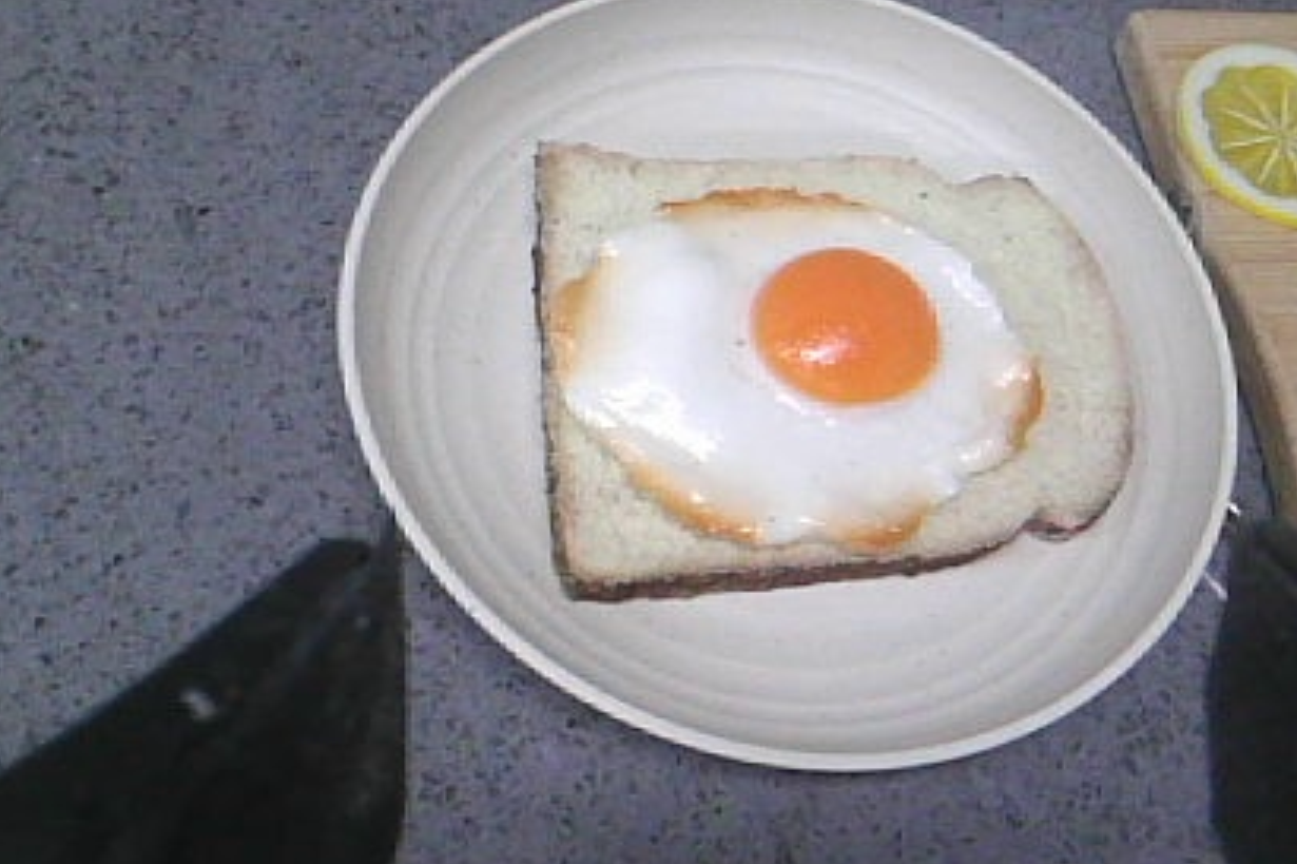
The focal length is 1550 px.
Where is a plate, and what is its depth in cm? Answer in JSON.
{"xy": [950, 663], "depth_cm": 32.3}
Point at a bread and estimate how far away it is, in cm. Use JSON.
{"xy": [621, 545], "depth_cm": 30.9}
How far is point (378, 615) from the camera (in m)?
0.10
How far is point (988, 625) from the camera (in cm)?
33.1
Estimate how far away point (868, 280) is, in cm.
34.3
